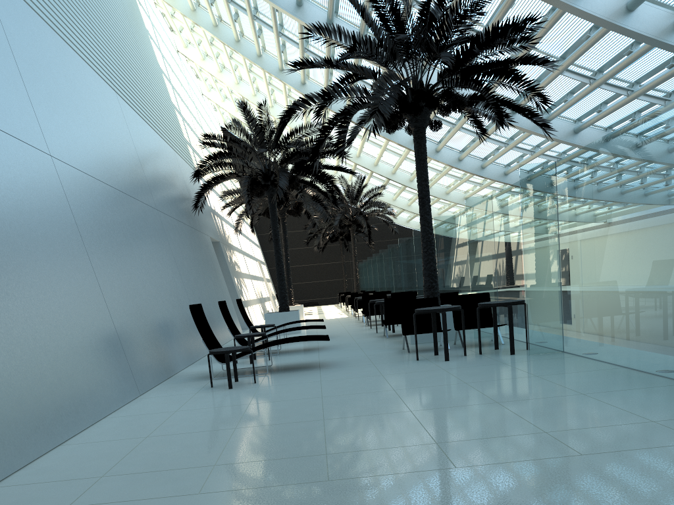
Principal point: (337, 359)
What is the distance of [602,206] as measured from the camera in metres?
6.74

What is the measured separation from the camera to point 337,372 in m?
8.25

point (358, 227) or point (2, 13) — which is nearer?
point (2, 13)

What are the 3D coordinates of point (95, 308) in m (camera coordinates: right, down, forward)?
(-3.02, -0.63, 7.18)

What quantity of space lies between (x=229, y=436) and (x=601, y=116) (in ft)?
47.6

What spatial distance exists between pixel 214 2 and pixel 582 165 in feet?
59.4

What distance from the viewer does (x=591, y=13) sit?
10364 millimetres

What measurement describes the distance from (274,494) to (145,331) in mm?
6062

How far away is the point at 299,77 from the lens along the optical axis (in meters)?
21.8

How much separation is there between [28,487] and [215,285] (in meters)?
12.9

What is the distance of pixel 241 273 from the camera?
79.0ft

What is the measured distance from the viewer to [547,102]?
1062cm

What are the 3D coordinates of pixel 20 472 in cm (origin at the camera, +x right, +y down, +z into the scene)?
(-249, 89, 450)

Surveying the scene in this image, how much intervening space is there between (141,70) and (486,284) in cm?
1175

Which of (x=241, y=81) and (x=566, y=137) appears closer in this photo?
(x=566, y=137)

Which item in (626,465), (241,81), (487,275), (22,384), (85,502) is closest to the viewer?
(626,465)

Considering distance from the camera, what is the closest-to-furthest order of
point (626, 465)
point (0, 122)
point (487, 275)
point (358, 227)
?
point (626, 465) → point (0, 122) → point (487, 275) → point (358, 227)

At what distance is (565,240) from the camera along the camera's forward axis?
780 cm

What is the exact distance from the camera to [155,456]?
15.1 ft

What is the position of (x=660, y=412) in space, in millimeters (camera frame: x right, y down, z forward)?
(2555, 422, 4531)

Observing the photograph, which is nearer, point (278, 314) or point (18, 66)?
point (18, 66)

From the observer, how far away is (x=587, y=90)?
13.8 metres

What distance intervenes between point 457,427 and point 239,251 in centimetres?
2258
